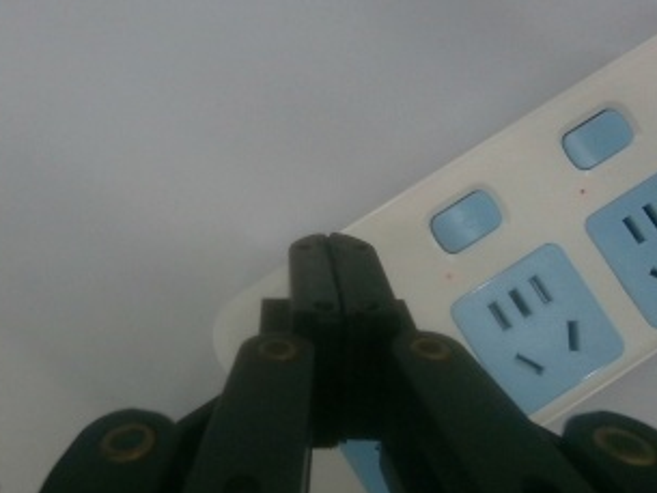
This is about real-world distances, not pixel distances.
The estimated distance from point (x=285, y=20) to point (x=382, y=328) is 0.12 m.
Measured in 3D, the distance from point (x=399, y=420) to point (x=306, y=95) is 0.12 m.
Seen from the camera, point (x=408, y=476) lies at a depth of 0.07 m.
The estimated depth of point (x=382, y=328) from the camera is 0.08 m.
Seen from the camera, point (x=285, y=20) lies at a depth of 0.16 m.
